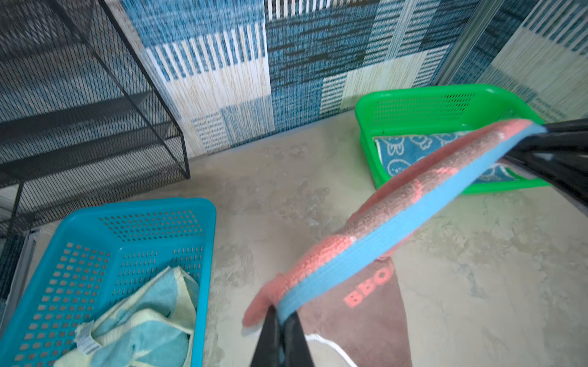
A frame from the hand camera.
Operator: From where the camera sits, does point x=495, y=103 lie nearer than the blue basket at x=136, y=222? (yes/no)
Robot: no
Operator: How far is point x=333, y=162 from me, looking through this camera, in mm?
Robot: 515 millimeters.
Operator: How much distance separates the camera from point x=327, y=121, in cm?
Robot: Estimated at 59.1 centimeters.
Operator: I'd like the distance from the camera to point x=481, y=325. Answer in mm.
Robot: I'd say 339 millimeters.
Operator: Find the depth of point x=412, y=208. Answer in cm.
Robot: It's 9.6 centimeters away.
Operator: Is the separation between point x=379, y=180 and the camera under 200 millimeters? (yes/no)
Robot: no
